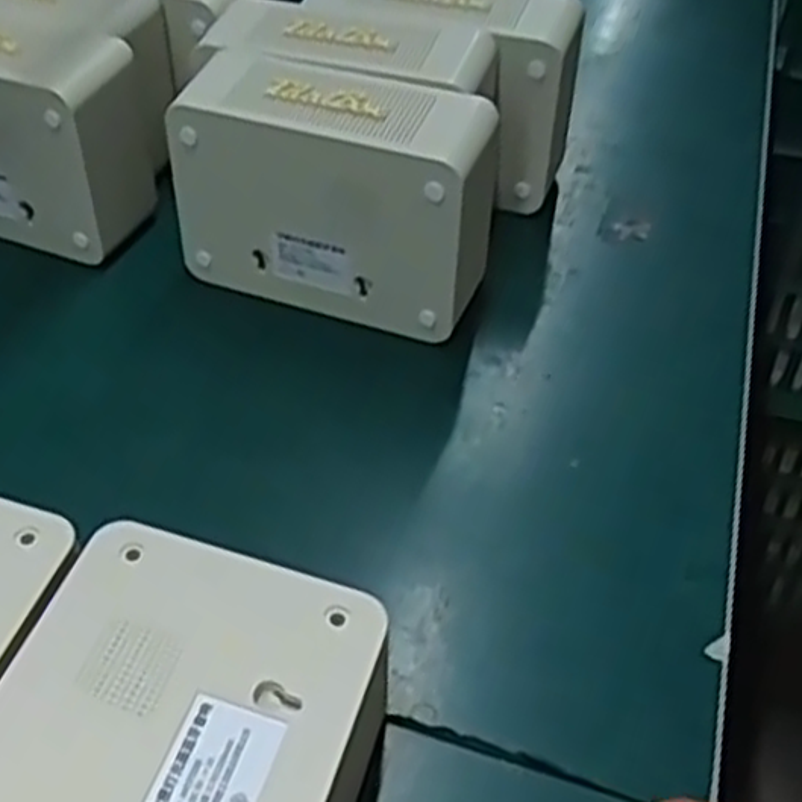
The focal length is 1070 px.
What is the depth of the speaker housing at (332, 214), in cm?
50.9
